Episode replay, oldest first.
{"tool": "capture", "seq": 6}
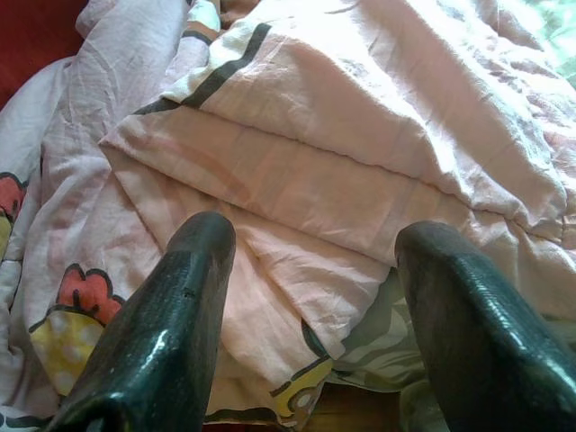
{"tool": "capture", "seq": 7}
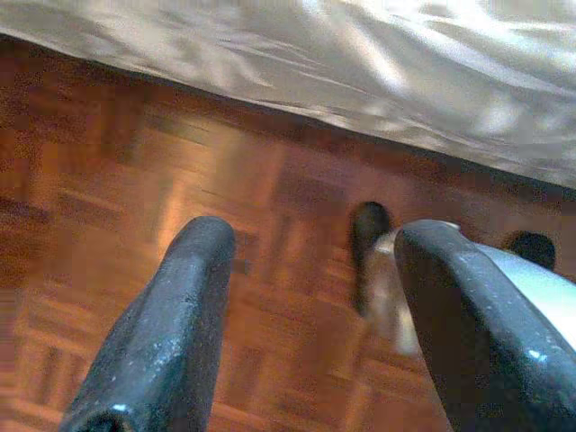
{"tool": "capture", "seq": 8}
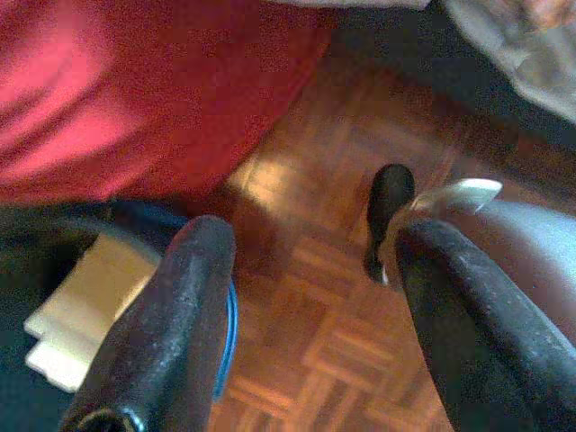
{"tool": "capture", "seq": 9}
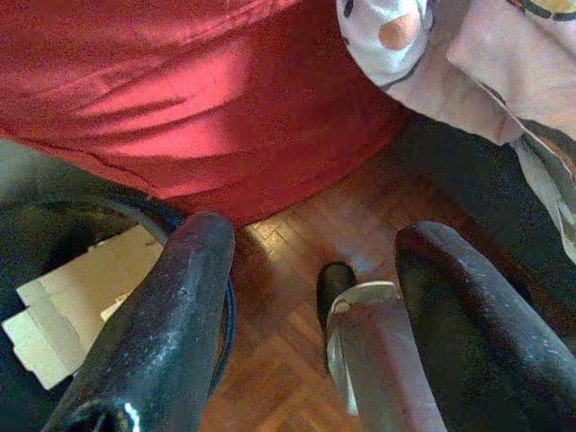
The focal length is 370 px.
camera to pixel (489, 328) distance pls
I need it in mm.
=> 61
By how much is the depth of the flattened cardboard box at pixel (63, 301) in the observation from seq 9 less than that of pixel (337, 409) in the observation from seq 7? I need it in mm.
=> 178
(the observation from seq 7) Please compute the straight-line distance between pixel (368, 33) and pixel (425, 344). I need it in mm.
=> 225
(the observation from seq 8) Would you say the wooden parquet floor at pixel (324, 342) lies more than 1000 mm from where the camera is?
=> nope
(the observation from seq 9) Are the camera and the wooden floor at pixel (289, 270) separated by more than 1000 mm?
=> nope
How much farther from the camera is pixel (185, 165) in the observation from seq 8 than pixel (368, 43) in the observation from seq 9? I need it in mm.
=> 145
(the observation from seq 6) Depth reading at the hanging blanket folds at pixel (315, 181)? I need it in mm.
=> 235
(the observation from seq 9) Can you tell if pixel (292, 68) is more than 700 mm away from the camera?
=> nope
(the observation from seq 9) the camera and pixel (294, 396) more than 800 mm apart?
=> nope
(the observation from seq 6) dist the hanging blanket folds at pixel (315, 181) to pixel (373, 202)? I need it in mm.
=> 40
